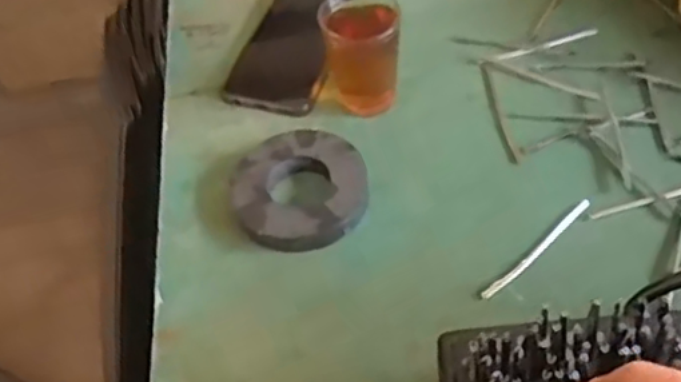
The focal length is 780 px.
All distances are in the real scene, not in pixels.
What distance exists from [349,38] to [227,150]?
0.126 meters

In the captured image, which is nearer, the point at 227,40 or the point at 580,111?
the point at 580,111

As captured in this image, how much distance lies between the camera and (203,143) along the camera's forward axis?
0.603 metres

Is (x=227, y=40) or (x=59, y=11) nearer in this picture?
(x=227, y=40)

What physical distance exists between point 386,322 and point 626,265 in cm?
16.2

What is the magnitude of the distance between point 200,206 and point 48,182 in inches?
40.10

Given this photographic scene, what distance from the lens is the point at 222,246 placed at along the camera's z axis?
1.748 feet

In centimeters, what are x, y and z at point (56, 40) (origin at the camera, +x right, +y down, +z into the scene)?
(-46.9, -24.8, 132.6)

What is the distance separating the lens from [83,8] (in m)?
1.299

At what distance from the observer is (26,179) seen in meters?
1.488

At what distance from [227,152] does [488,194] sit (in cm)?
19.7

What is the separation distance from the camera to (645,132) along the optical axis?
55.9 centimetres

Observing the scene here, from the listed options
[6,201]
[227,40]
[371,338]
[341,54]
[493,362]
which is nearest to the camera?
[493,362]

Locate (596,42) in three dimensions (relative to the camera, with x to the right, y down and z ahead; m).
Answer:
(0.209, -0.121, 0.630)

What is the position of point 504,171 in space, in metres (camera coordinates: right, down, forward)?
(0.118, -0.014, 0.557)

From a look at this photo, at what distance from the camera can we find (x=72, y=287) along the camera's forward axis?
4.210 feet

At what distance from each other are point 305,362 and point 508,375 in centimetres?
17.9

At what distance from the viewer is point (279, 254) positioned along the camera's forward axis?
523 millimetres

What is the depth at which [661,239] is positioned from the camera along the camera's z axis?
508mm

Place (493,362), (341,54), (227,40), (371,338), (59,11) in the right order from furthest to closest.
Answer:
(59,11) → (227,40) → (341,54) → (371,338) → (493,362)

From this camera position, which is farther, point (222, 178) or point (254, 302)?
point (222, 178)

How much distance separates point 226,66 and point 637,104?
33.2 centimetres

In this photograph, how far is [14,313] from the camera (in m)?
1.231
